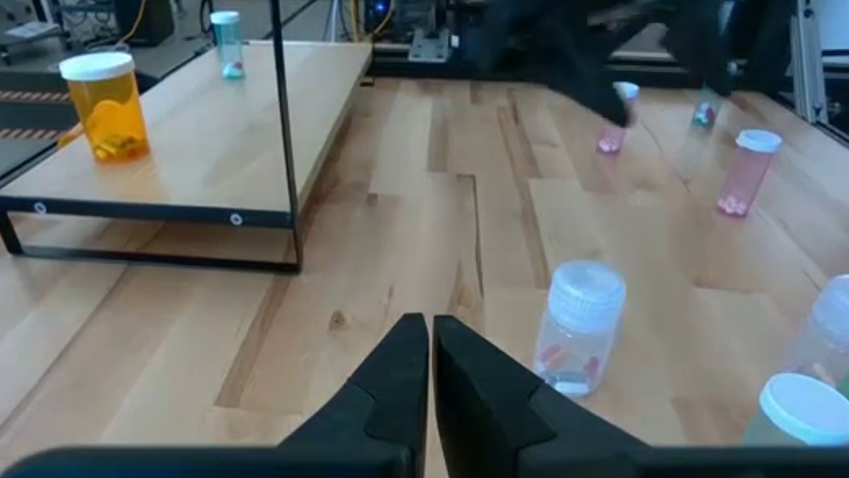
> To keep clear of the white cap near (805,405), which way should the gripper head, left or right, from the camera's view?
Left
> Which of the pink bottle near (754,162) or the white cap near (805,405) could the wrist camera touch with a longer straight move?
The pink bottle
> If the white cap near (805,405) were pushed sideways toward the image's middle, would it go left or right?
Left
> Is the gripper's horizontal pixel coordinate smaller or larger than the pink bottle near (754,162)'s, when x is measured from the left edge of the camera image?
Smaller
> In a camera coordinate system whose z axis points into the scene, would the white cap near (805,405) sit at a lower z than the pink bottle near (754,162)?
Yes
